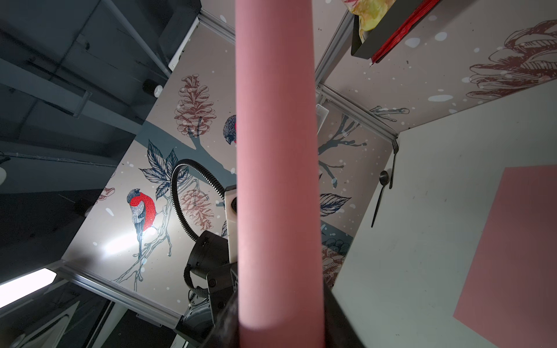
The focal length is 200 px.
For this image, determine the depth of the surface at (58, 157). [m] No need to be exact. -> Approx. 2.13m.
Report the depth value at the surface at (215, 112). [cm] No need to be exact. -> Approx. 81cm.
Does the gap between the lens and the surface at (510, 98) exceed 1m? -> No.
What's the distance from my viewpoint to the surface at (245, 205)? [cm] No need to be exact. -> Approx. 7cm.
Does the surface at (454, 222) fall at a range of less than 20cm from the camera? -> No.
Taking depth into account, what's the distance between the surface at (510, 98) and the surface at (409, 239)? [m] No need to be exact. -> Approx. 0.39m.
